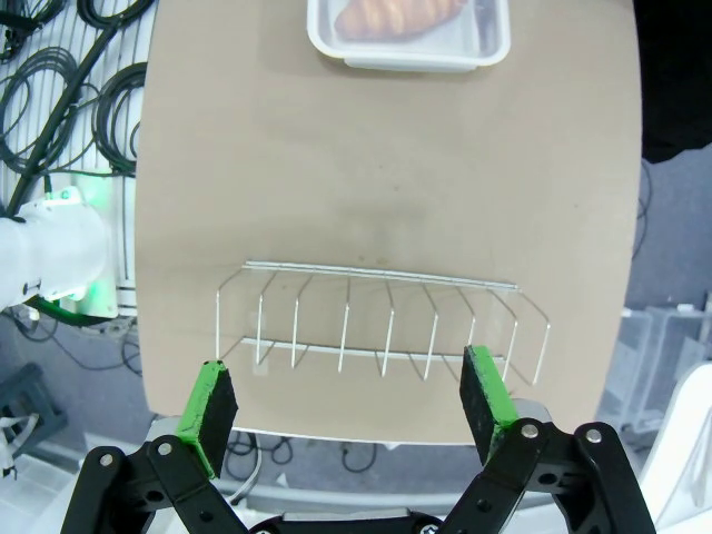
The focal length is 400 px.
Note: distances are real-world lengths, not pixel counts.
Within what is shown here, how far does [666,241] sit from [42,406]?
113.33 inches

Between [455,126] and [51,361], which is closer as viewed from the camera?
[455,126]

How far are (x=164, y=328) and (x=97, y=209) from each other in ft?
0.895

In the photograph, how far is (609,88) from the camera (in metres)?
0.379

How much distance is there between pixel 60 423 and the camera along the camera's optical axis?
151.6 centimetres

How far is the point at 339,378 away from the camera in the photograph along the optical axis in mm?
448

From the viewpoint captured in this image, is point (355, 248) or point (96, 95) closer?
point (355, 248)

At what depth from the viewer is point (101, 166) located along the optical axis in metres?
0.521

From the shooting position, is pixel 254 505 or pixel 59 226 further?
pixel 254 505

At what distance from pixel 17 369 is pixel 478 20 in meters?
2.312

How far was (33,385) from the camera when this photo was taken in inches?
57.04

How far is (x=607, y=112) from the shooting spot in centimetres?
38.4

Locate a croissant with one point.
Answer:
[397,13]

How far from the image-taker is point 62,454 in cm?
156.3

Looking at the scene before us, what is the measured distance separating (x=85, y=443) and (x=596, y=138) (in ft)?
7.430

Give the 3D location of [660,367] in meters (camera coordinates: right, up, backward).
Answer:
(1.266, -0.393, -1.345)

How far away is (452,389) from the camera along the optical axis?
1.470ft

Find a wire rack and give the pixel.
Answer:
[378,317]

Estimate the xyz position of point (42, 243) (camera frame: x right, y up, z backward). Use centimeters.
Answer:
(-43.2, 4.3, -42.9)
